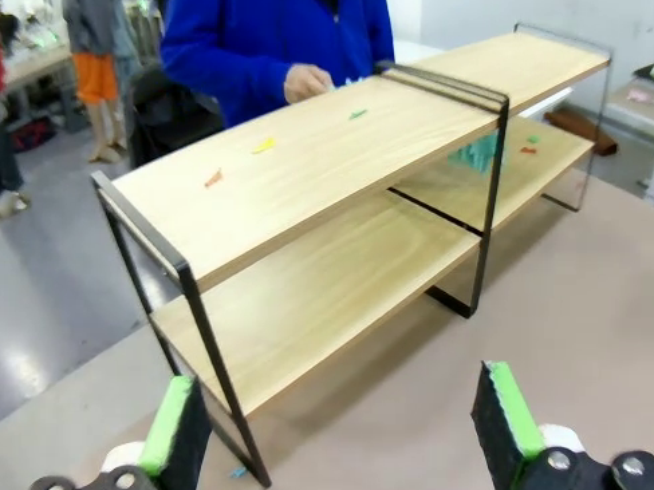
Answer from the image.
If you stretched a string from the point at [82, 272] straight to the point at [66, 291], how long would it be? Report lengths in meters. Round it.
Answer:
roughly 0.14 meters
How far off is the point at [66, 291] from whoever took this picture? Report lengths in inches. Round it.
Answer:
roughly 85 inches
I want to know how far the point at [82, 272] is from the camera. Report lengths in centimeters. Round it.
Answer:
roughly 226 centimeters
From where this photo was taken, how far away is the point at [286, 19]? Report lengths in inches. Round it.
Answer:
roughly 32 inches
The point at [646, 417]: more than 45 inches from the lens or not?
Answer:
no
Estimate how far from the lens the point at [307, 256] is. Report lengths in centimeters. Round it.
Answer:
roughly 64 centimeters
